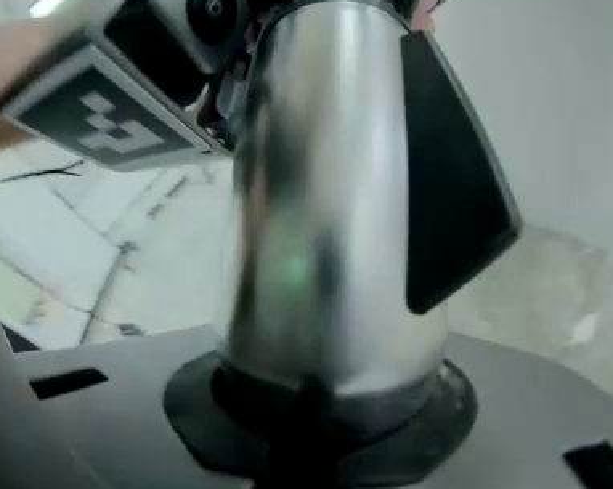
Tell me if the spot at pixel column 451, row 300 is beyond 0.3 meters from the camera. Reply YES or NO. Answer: YES
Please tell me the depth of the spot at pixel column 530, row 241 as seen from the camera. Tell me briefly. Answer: Around 0.385 meters.
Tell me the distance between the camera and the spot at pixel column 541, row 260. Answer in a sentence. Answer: The spot at pixel column 541, row 260 sits about 0.357 meters away.
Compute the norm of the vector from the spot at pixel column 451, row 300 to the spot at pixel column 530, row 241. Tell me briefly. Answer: About 0.203 meters.
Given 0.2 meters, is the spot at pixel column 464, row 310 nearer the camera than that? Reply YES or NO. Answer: NO
